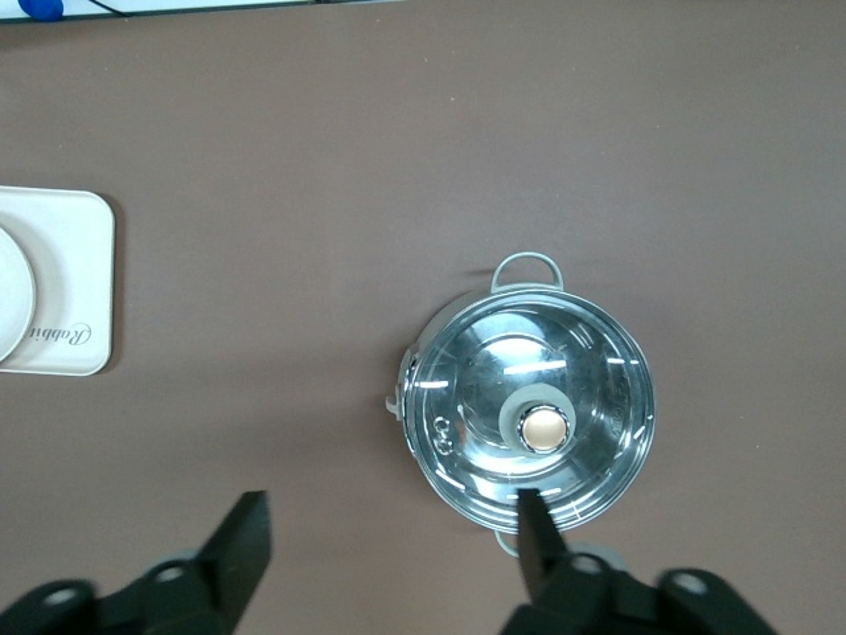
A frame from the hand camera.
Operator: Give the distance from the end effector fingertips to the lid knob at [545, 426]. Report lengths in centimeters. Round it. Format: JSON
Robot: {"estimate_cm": 30}
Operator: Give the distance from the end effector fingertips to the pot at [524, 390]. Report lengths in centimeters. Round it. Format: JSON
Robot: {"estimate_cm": 31}
